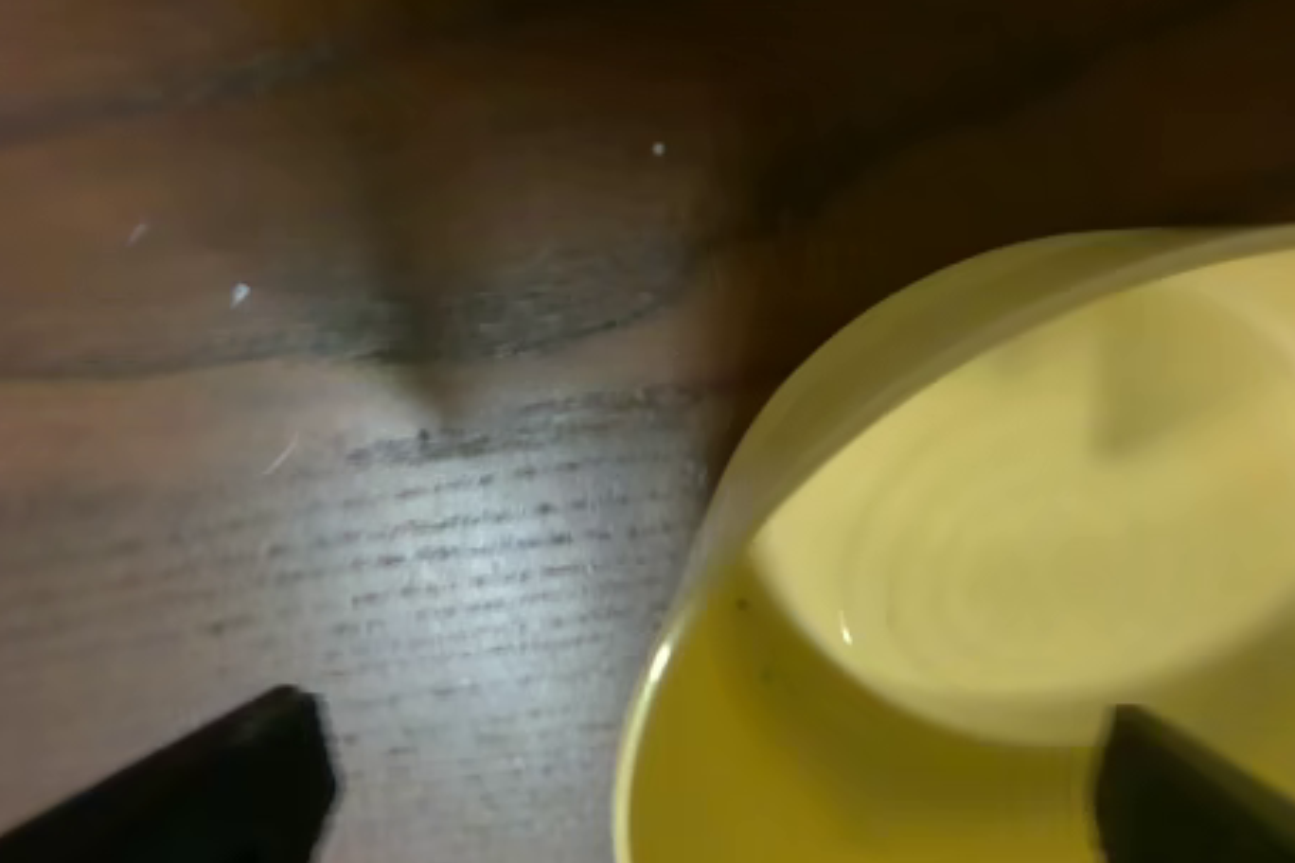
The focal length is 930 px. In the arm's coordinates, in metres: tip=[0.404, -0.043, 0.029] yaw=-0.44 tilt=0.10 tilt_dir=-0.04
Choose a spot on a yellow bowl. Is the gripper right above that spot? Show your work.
Yellow bowl: at (850, 818)
Going straight down, the gripper lands at: (673, 570)
Gap right in the picture ≈ 0.025 m
Gap up in the picture ≈ -0.035 m
Picture right, in the arm's axes = (cos(yaw), sin(yaw)) = (cos(-0.44), sin(-0.44)) = (0.905, -0.426)
Picture up, in the arm's axes = (-sin(yaw), cos(yaw)) = (0.426, 0.905)
Move = gap right × picture right + gap up × picture up = 0.025 × (0.905, -0.426) + (-0.035) × (0.426, 0.905) = (0.008, -0.042) m
New position = tip + move = (0.404, -0.043) + (0.008, -0.042) = (0.412, -0.085) m
Distance to move = √(0.008² + (-0.042)²) = 0.043 m
Lined up (within 0.02 m)? 0.043 ≥ 0.02, so no
